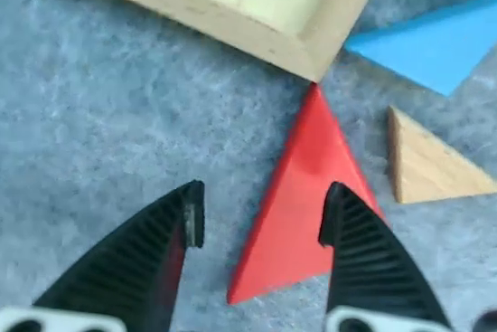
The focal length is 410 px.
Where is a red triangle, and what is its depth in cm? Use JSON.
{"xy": [285, 254], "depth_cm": 14.9}
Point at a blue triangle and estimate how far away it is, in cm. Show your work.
Location: (435, 49)
Edges: (424, 14), (448, 94)
Apparent size = sqrt((448 - 424)**2 + (94 - 14)**2) = 84 px
True size ~ 2.3 cm
Depth = focal length * true size / apparent size = 410 * 2.3 / 84 = 11.2 cm
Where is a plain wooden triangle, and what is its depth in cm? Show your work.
Location: (431, 171)
Edges: (406, 203), (448, 145)
Apparent size = sqrt((448 - 406)**2 + (203 - 145)**2) = 72 px
True size ~ 2.3 cm
Depth = focal length * true size / apparent size = 410 * 2.3 / 72 = 13.1 cm
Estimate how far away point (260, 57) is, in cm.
11.3
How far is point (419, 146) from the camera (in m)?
0.125
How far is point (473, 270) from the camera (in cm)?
15.5
